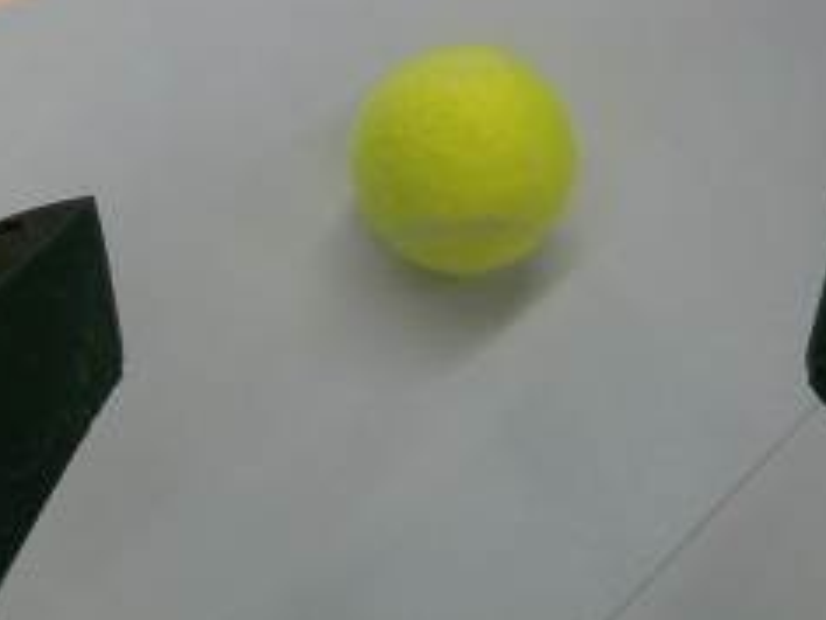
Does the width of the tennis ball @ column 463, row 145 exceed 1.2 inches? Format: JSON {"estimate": true}
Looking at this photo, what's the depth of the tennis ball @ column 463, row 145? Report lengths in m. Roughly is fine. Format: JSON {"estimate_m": 0.20}
